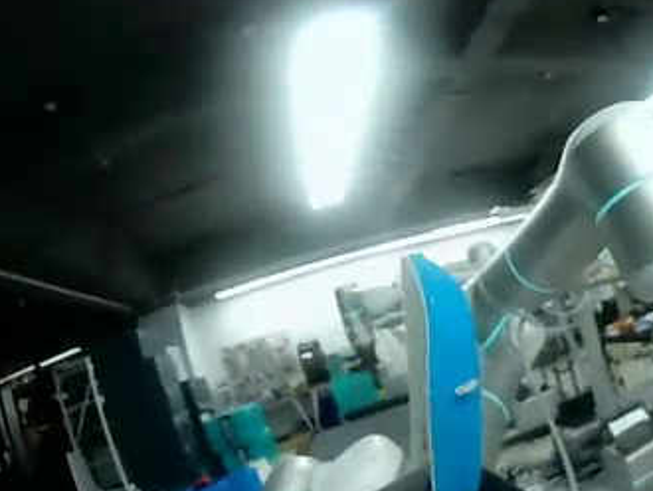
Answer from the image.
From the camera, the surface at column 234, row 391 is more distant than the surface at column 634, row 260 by 5.12m.
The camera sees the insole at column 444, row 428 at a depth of 0.09m.
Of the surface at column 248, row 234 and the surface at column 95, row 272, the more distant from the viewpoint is the surface at column 248, row 234.
